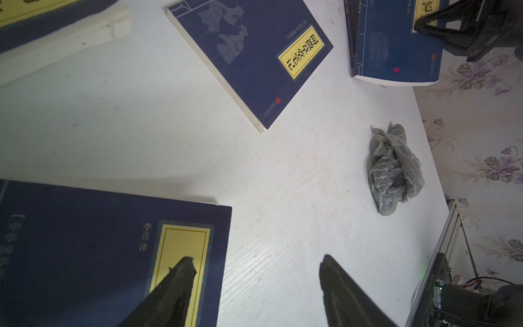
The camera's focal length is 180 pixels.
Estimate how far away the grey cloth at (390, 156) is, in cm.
28.5
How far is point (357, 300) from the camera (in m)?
0.065
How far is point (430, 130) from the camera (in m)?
0.552
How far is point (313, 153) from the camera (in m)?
0.242
